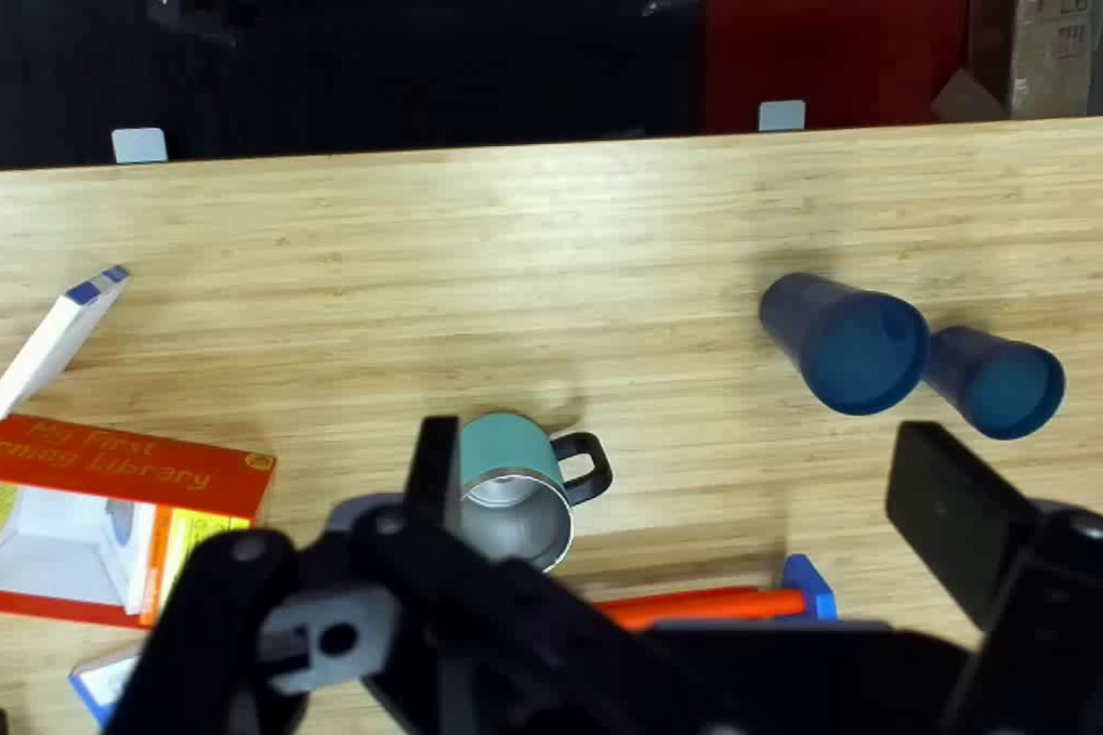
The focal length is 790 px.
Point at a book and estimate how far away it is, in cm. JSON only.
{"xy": [82, 305], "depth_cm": 50.6}
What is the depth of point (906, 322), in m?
0.531
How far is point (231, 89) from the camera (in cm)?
128.6
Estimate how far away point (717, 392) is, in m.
0.670
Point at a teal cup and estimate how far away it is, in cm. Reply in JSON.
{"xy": [520, 498], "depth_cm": 64.8}
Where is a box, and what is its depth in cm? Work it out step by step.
Location: (43, 516)
Edge pixels: (33, 614), (63, 422)
Size in pixels = sqrt((63 - 33)^2 + (614 - 422)^2) = 194 px
Real size ≈ 14.2 cm
Depth = focal length * real size / size in pixels = 790 * 14.2 / 194 = 57.8 cm
